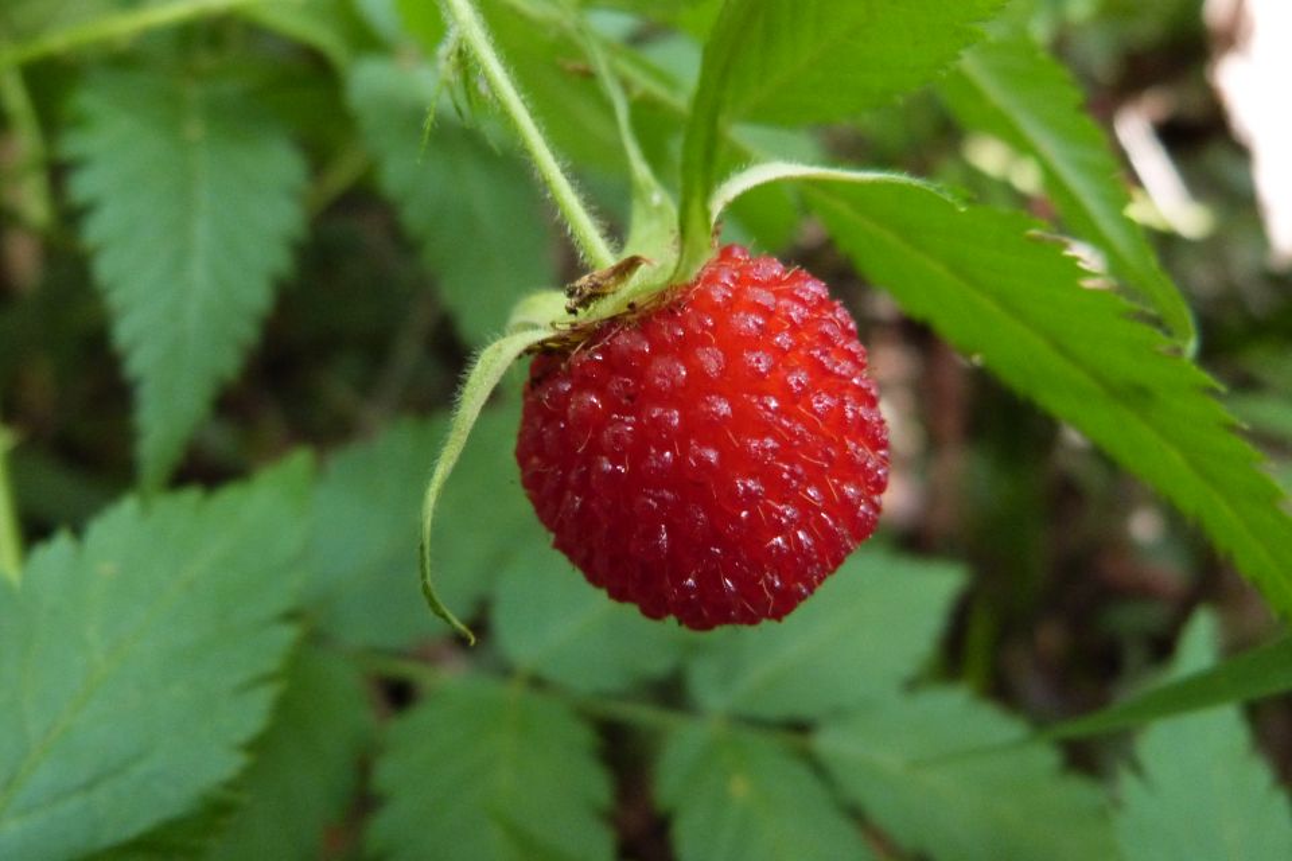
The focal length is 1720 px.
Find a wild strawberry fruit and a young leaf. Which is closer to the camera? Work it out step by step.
Wild strawberry fruit: at (709, 445), depth ~ 9.5 cm
Young leaf: at (182, 236), depth ~ 13.8 cm
Depths: 9.5 < 13.8
Closer: wild strawberry fruit
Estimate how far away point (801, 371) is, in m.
0.096
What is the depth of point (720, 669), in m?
0.138
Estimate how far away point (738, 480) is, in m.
0.095
